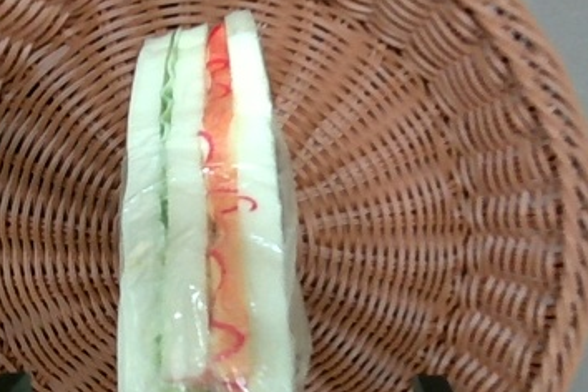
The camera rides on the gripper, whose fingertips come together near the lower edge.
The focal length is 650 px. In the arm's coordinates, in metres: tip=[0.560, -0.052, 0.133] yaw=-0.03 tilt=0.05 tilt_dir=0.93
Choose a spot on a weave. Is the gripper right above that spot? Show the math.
Weave: at (454, 188)
Going straight down, the gripper lands at: (228, 373)
Error right in the picture ≈ 0.095 m
Error up in the picture ≈ 0.032 m
Picture right, in the arm's axes = (cos(yaw), sin(yaw)) = (cos(-0.03), sin(-0.03)) = (1.000, -0.030)
Picture up, in the arm's axes = (-sin(yaw), cos(yaw)) = (0.030, 1.000)
Move = error right × picture right + error up × picture up = 0.095 × (1.000, -0.030) + 0.032 × (0.030, 1.000) = (0.096, 0.029) m
New position = tip + move = (0.560, -0.052) + (0.096, 0.029) = (0.656, -0.023) m
Distance to move = √(0.096² + 0.029²) = 0.100 m
Lined up (within 0.02 m)? 0.100 ≥ 0.02, so no
